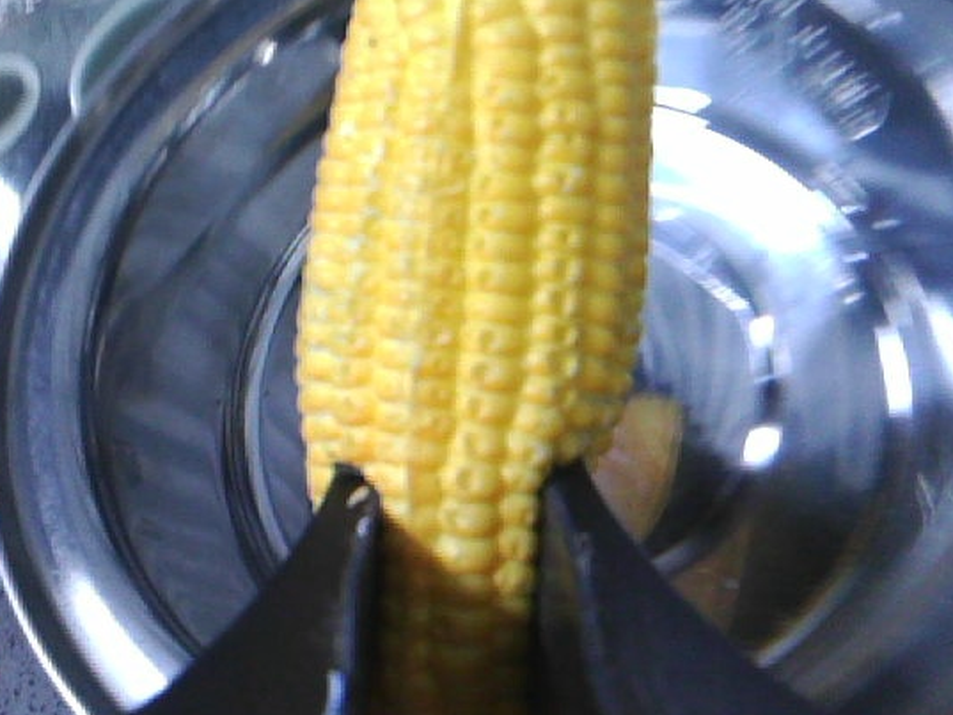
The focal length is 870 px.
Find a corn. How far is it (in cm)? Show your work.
Location: (469, 327)
Edges: (303, 289), (638, 312)
Apparent size = √((638 − 303)² + (312 − 289)²) = 336 px
Physical size ≈ 4.1 cm
Distance = focal length × physical size / apparent size = 870 × 4.1 / 336 = 10.6 cm
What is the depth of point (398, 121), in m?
0.103
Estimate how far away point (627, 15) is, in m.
0.107
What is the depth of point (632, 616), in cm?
7.7
